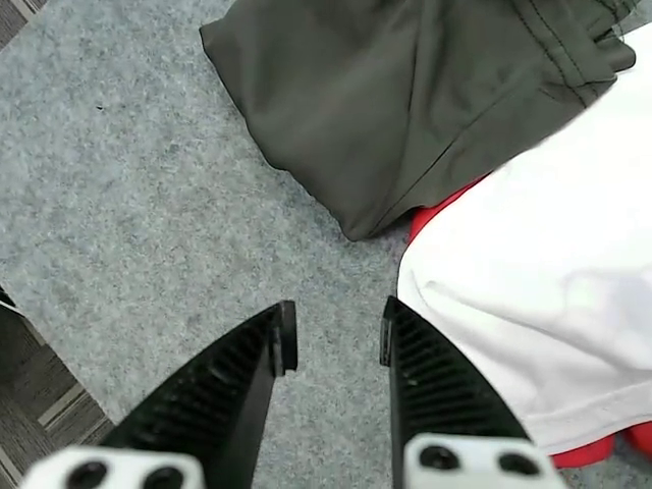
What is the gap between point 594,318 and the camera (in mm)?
185

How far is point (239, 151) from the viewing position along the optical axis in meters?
0.265

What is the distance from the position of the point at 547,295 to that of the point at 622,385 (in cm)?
4.8

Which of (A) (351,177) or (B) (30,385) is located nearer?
(A) (351,177)

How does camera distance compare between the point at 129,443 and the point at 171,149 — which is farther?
the point at 171,149

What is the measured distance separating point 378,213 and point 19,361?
1.235 m

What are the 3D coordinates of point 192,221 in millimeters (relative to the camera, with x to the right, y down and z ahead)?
(-71, -10, 270)

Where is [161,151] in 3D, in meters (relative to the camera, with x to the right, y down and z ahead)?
(-0.089, -0.052, 0.272)

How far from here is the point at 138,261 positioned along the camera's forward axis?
10.86 inches

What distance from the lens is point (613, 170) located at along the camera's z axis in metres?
0.207

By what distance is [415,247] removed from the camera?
0.730ft

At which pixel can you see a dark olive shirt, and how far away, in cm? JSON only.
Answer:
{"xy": [409, 101], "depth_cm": 22.3}

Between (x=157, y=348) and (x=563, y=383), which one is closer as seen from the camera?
(x=563, y=383)

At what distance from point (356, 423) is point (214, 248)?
0.414ft

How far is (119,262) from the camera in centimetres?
27.8

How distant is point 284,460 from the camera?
263 millimetres

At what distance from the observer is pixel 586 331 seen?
0.610 feet

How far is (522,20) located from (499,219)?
0.094 m
